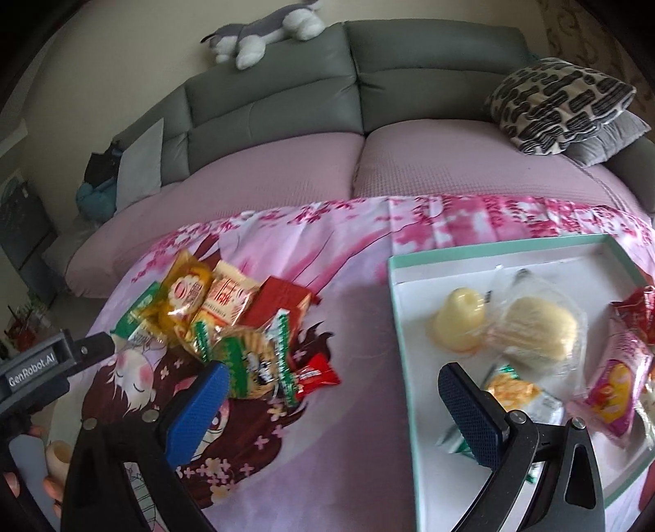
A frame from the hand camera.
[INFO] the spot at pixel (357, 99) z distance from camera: 72 cm.
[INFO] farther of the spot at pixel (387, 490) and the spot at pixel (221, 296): The spot at pixel (221, 296).
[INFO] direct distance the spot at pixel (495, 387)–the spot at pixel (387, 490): 9 cm.
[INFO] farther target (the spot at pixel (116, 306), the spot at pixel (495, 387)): The spot at pixel (116, 306).
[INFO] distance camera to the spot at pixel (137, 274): 34 cm.
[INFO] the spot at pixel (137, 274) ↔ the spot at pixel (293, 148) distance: 55 cm.
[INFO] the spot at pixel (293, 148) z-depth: 65 cm.
